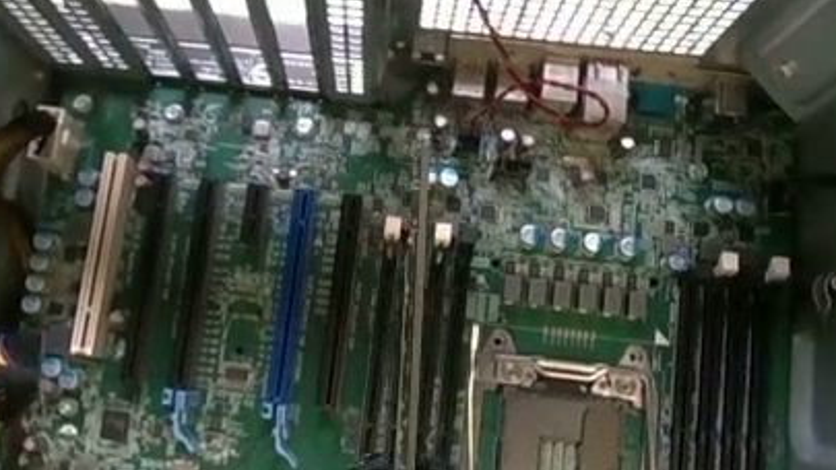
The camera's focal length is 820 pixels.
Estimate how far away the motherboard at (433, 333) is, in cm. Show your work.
True span ≈ 27.2 cm
Opposite edges: (0, 339), (675, 331)
Span in pixels = √((675 - 0)² + (339 - 331)²) = 675 px
Depth = focal length · true span / span in pixels = 820 · 27.2 / 675 = 33.0 cm
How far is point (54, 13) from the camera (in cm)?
30.3
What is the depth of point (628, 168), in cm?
34.8
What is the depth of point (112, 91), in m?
0.361
